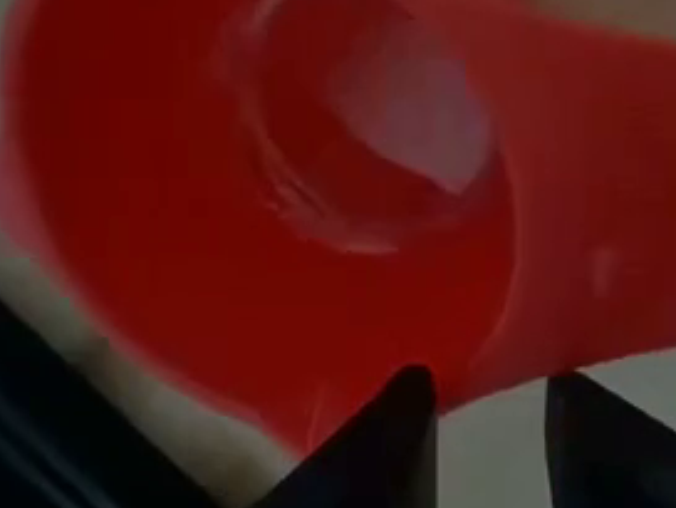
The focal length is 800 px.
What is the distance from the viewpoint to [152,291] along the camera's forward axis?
13.4 centimetres

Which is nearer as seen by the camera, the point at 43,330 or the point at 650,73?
the point at 650,73

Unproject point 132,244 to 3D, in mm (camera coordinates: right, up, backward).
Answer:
(-32, 1, -133)

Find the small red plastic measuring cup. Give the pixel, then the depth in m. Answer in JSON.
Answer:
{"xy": [281, 194], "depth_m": 0.146}

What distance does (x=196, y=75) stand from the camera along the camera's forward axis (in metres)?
0.133

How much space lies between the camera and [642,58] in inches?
3.80

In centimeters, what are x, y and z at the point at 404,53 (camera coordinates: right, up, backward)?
(1.1, 3.2, -12.9)

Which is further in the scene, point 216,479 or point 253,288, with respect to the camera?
point 216,479

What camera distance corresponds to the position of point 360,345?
0.134 meters

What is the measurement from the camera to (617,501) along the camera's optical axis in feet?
0.251

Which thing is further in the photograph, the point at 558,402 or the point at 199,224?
the point at 199,224

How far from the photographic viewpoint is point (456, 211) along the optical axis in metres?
0.137

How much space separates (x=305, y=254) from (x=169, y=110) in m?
0.034

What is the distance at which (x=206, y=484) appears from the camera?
0.222m

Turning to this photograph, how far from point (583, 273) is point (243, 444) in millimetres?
126

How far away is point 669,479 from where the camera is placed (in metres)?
0.070

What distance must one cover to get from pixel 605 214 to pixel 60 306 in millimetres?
156
